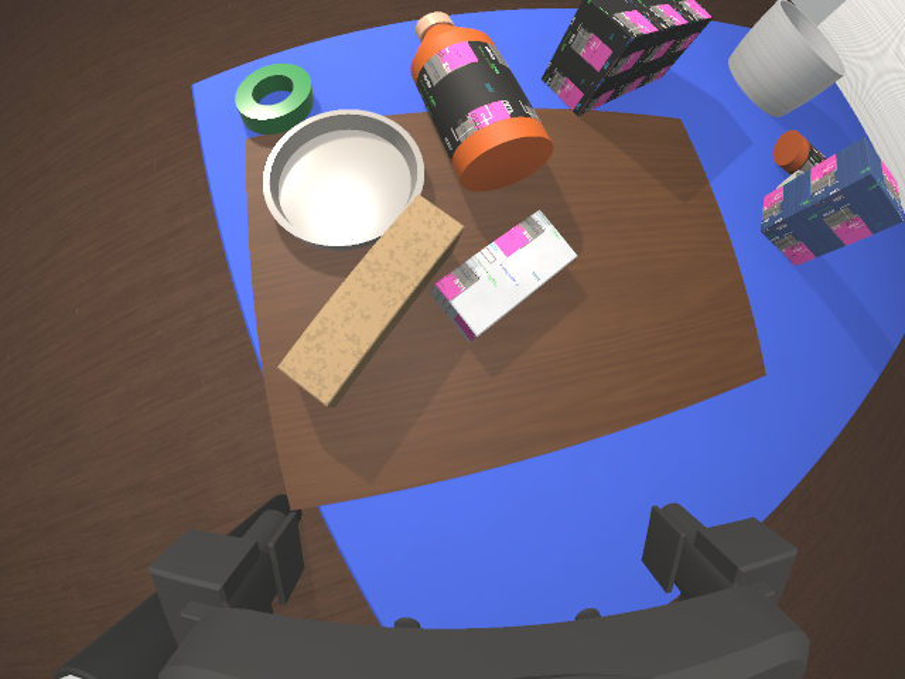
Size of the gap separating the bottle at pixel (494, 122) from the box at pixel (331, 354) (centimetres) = 3.2
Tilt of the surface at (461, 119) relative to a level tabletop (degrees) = 52
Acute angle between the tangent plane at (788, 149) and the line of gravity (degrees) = 0
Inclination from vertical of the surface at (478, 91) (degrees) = 70
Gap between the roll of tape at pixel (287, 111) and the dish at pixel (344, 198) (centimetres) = 1.2
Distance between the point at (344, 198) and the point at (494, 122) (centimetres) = 11.0
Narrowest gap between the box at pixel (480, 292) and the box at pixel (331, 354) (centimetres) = 0.5
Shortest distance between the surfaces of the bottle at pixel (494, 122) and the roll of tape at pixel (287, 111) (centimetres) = 7.3
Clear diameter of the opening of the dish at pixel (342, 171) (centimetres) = 9.8
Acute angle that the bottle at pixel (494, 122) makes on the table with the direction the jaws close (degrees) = 69
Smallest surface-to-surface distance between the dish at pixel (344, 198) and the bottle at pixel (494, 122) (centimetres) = 1.6
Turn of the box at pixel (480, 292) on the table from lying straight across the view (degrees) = 39
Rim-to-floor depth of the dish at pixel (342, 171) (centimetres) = 1.5
